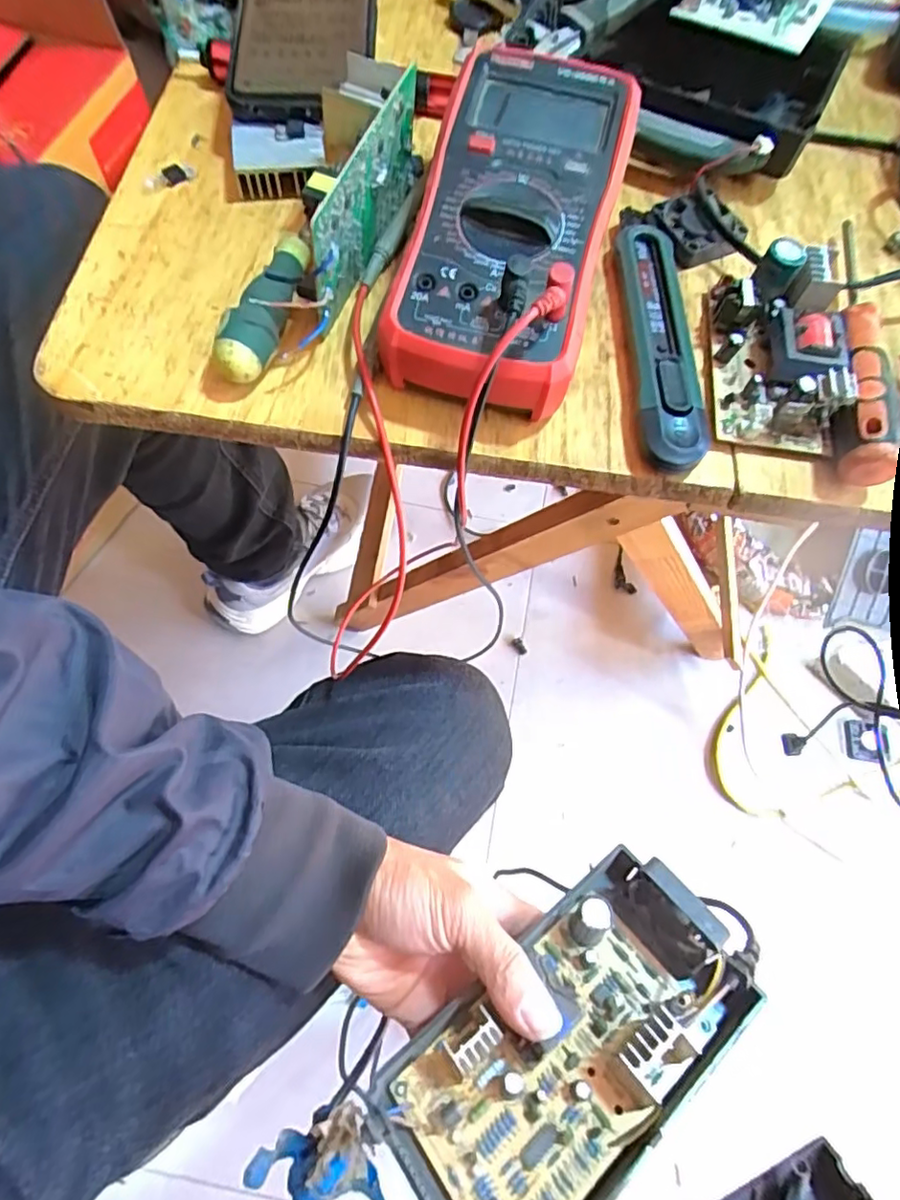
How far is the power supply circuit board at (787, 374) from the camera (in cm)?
28.9
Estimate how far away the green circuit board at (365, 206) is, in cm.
29.2
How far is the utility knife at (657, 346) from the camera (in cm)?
30.1
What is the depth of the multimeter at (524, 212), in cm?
29.5
